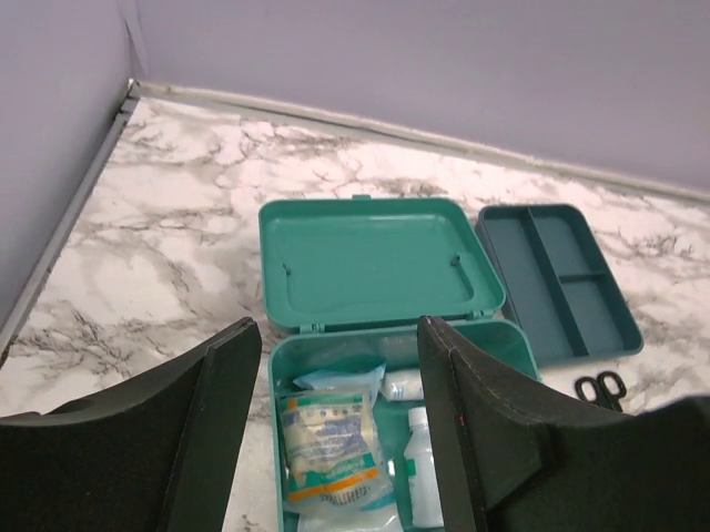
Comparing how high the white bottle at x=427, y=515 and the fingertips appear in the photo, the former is lower.
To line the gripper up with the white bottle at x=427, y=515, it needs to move 6cm right.
